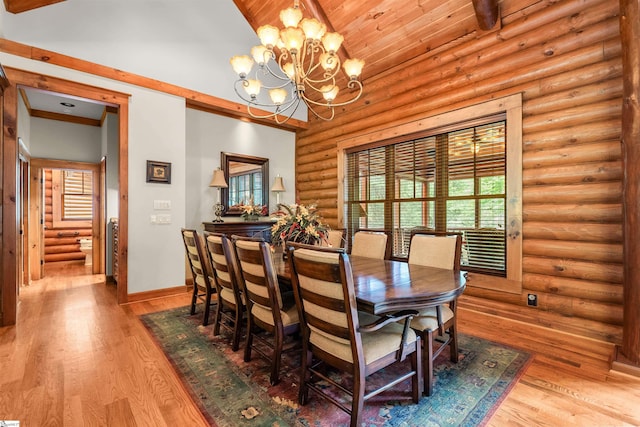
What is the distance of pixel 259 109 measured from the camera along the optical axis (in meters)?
5.32

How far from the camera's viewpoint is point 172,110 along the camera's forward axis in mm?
4180

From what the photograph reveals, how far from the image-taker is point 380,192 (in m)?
4.70

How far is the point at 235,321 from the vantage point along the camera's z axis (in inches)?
99.1

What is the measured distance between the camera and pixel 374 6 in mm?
3881

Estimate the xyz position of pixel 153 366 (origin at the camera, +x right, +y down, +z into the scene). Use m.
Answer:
(-1.26, 1.16, 2.22)

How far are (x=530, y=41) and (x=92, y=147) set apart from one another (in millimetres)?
7194

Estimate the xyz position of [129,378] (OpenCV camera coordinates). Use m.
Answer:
(-1.34, 1.16, 2.07)

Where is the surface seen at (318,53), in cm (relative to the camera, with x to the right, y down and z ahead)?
(-3, -276, 506)

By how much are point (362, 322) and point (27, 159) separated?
602cm

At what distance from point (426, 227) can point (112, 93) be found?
4445 millimetres

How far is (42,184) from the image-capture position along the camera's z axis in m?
5.35

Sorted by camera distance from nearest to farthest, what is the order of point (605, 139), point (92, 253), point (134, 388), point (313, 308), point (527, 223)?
point (313, 308) < point (134, 388) < point (605, 139) < point (527, 223) < point (92, 253)

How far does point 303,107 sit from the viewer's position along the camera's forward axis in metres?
5.89

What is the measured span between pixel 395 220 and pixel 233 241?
2.87 m

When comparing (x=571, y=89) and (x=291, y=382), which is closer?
(x=291, y=382)

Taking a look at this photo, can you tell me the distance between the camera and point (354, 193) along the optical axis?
509cm

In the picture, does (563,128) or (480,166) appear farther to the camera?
(480,166)

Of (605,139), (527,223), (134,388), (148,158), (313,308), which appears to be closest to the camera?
(313,308)

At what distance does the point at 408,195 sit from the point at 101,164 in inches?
226

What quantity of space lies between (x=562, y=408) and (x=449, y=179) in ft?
8.51

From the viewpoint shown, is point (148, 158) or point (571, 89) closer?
point (571, 89)

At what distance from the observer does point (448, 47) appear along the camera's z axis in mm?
3646
